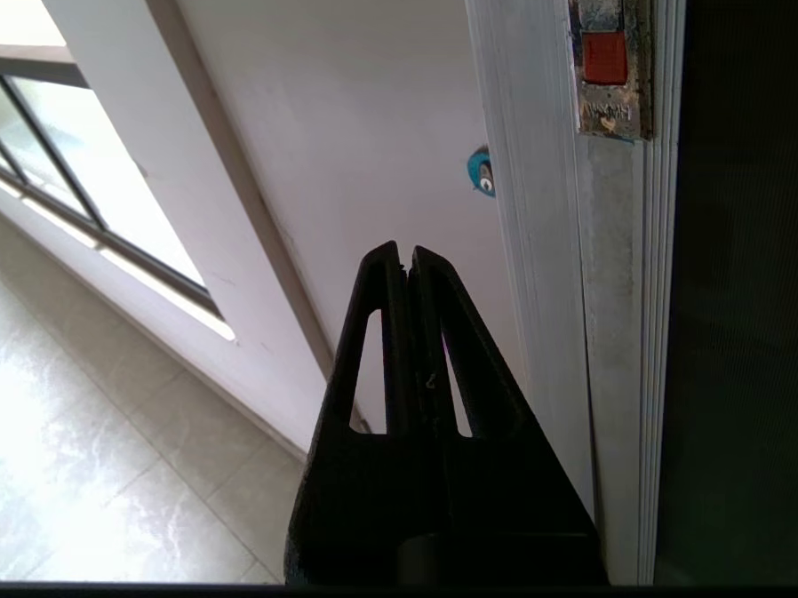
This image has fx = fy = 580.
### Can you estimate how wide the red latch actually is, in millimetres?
13 mm

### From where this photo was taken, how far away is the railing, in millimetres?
1896 mm

